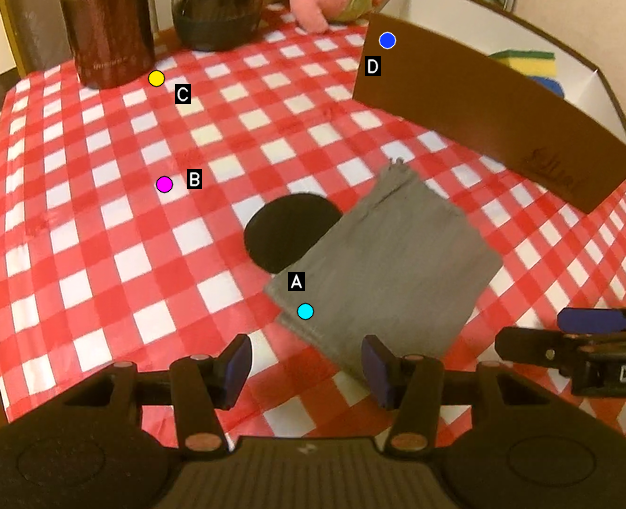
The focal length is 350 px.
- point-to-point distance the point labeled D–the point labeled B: 25.7 cm
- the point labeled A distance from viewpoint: 24.3 cm
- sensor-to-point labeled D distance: 29.7 cm
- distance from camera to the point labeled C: 36.9 cm
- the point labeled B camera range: 29.3 cm
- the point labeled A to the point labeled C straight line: 34.6 cm
